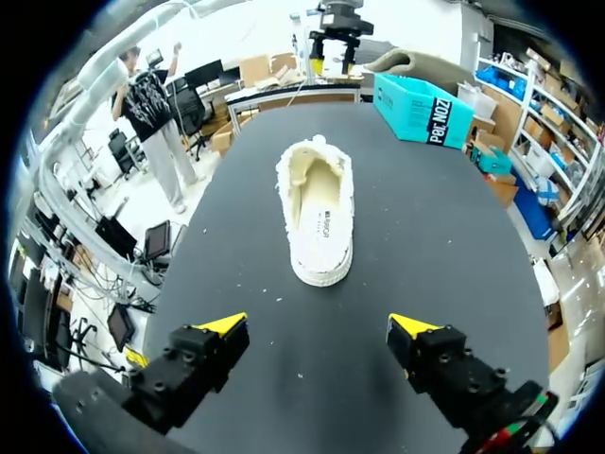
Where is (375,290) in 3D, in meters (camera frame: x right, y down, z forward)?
(0.075, 0.061, 0.235)

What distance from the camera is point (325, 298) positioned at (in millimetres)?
235

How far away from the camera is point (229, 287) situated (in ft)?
0.826

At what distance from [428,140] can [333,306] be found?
1.653ft

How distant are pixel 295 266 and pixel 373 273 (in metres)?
0.102

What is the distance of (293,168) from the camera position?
0.783 feet

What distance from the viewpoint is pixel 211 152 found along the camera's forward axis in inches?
82.59

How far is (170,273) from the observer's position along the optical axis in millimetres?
271

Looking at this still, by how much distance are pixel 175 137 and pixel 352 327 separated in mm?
1959

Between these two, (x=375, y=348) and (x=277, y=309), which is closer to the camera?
(x=375, y=348)

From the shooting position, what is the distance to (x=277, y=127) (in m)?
0.545

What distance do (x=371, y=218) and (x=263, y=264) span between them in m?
0.177

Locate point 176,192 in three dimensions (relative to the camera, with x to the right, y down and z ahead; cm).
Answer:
(-131.0, -46.3, 149.3)

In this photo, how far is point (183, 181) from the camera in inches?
65.41

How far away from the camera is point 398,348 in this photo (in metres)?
0.082

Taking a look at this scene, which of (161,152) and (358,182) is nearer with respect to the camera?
(358,182)

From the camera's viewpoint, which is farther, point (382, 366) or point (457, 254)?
point (457, 254)
